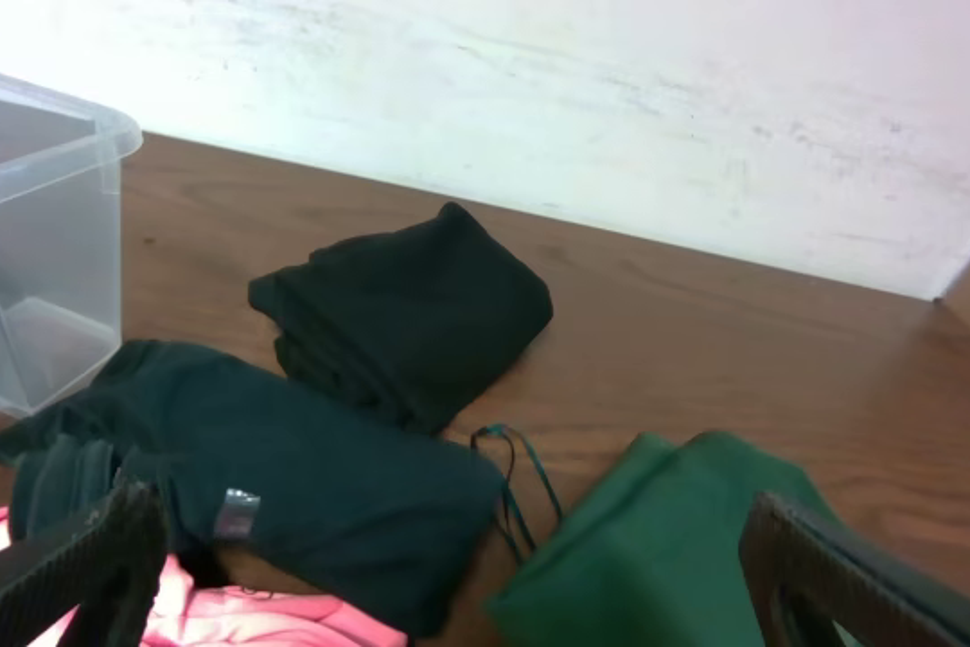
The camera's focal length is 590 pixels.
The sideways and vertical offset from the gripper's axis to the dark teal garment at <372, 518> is 0.033 m left and 0.098 m down.
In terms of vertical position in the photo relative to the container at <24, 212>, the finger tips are further down.
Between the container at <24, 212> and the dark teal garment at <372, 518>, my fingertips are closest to the dark teal garment.
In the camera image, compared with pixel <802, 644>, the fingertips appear higher.
